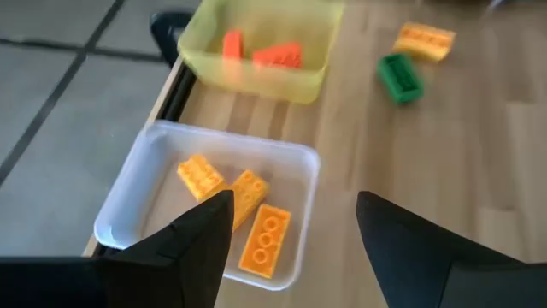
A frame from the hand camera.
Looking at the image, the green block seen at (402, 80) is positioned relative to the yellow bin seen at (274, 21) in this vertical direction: down.
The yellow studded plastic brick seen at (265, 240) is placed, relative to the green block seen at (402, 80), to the left in this shot.
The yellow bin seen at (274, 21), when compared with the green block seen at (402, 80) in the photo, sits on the left.
